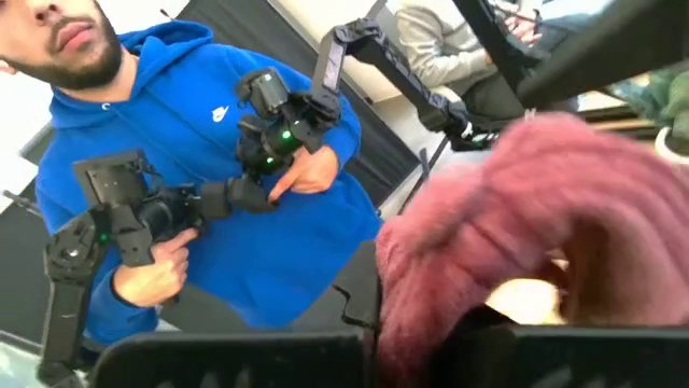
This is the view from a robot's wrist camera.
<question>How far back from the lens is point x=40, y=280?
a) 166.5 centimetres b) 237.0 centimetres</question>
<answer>a</answer>
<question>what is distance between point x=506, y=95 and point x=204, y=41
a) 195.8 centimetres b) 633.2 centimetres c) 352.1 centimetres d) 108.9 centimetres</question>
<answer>d</answer>
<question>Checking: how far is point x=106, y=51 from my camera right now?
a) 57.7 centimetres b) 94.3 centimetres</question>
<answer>a</answer>
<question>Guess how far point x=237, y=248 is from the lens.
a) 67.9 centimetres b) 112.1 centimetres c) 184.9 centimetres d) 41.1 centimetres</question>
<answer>a</answer>
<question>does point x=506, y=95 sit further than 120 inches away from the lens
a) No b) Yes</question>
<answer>a</answer>
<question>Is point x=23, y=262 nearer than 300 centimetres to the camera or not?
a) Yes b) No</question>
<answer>a</answer>
